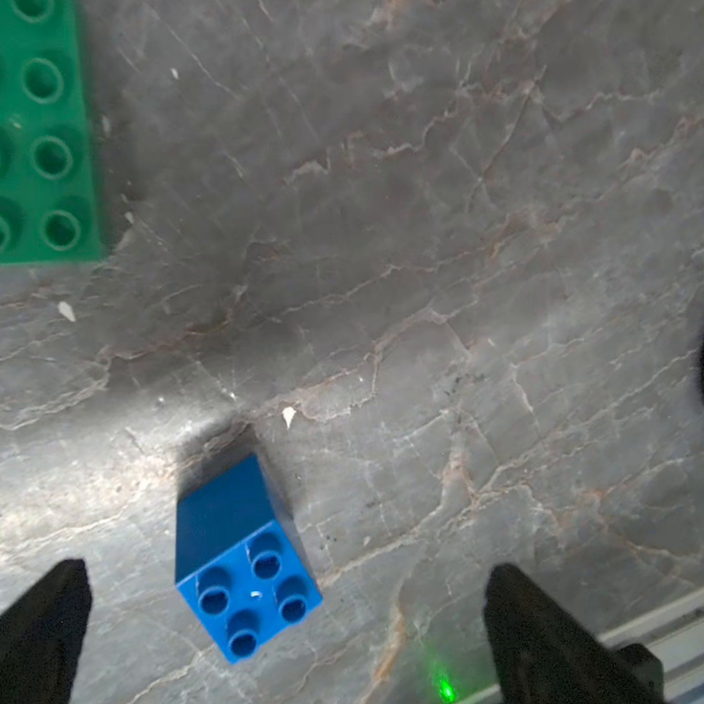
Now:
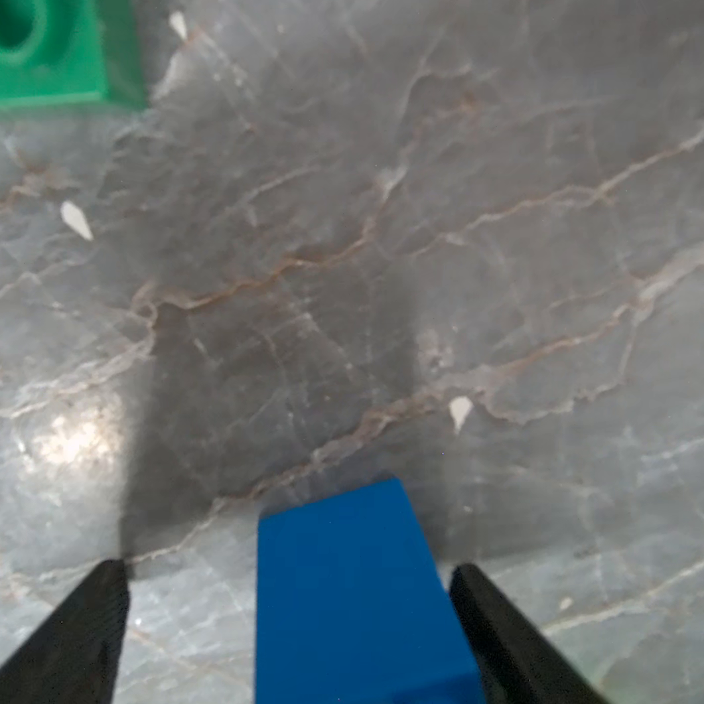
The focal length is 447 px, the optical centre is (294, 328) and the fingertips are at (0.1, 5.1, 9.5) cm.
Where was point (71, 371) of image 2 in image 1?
[55, 398]
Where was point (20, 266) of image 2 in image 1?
[30, 337]
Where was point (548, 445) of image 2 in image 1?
[340, 435]
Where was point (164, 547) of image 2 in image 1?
[107, 516]
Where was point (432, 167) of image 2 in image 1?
[261, 284]
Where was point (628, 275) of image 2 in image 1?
[367, 337]
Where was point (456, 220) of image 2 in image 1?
[275, 310]
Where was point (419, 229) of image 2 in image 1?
[257, 315]
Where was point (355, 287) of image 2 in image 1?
[224, 346]
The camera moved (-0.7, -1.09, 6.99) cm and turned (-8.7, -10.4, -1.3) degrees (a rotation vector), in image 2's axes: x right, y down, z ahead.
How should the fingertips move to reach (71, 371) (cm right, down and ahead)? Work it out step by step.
In image 1: (55, 398)
Lens distortion: small
Without the rotation = (55, 398) rotated by (8.7, 10.4, 1.3) degrees = (152, 323)
Disparity in x = 152 - 71 = 81 px
Pixels from centre = 152 - 294 = -142 px
Depth = (focal length * move right - pixels from centre * move ahead) / disparity = (447 * (-0.7) - (-142) * 6.99) / 81 = (-312.9 - (-992.58)) / 81 = 679.68 / 81 = 8.4 cm
Right of the camera = (x - centre x) * depth / focal length = (71 - 294) * 8.4 / 447 = -4.2 cm
Down from the camera = (y - centre y) * depth / focal length = (371 - 328) * 8.4 / 447 = 0.8 cm
From the fingertips = (right, down, depth) - fingertips = (-4.2, 0.8, 8.4) - (0.1, 5.1, 9.5) = (-4.3, -4.3, -1.1) cm
Between the fingers? no
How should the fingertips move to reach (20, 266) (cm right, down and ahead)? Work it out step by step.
In image 1: (30, 337)
Lens distortion: small
Without the rotation = (30, 337) rotated by (8.7, 10.4, 1.3) degrees = (129, 266)
Disparity in x = 129 - 20 = 109 px
Pixels from centre = 129 - 294 = -165 px
Depth = (focal length * move right - pixels from centre * move ahead) / disparity = (447 * (-0.7) - (-165) * 6.99) / 109 = (-312.9 - (-1153.35)) / 109 = 840.45 / 109 = 7.7 cm
Right of the camera = (x - centre x) * depth / focal length = (20 - 294) * 7.7 / 447 = -4.7 cm
Down from the camera = (y - centre y) * depth / focal length = (266 - 328) * 7.7 / 447 = -1.1 cm
From the fingertips = (right, down, depth) - fingertips = (-4.7, -1.1, 7.7) - (0.1, 5.1, 9.5) = (-4.8, -6.2, -1.8) cm
Between the fingers? no
